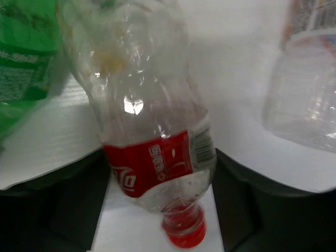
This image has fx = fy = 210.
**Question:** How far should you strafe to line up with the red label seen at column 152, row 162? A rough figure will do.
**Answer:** My estimate is 2mm left.

